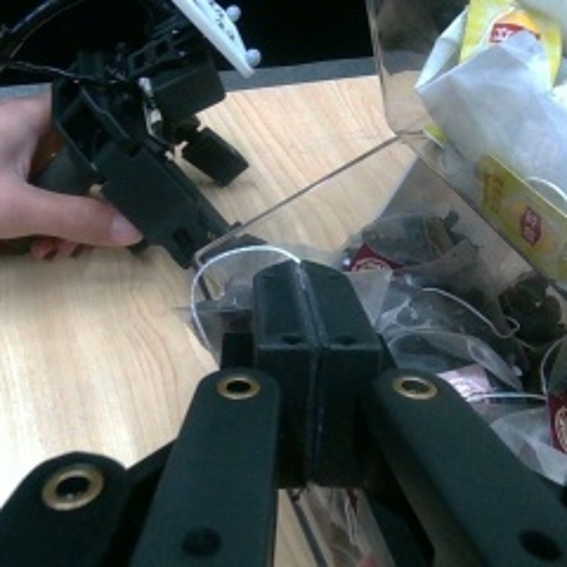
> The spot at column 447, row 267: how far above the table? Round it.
0.10 m
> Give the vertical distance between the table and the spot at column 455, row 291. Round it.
0.09 m
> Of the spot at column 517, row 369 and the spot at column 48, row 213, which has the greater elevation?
the spot at column 517, row 369
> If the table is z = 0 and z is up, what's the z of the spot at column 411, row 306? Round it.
0.09 m
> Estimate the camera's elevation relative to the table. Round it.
0.22 m
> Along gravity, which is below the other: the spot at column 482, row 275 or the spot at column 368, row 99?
the spot at column 368, row 99
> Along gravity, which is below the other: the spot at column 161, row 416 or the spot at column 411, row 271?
the spot at column 161, row 416
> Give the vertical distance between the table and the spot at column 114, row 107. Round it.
0.10 m
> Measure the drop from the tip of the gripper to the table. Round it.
0.13 m
